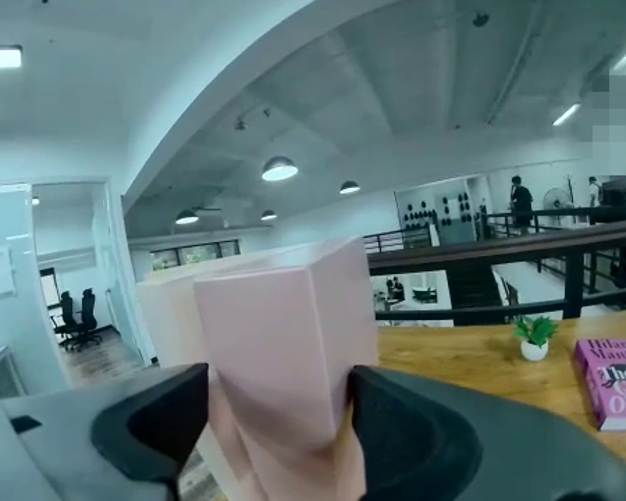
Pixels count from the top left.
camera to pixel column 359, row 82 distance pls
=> About 3.00 m.
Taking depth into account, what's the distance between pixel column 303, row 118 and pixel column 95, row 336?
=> About 6.22 m.
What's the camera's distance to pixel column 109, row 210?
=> About 1.70 m.
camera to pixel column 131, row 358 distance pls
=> About 2.00 m.
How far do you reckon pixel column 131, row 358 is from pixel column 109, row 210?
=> About 1.99 m.
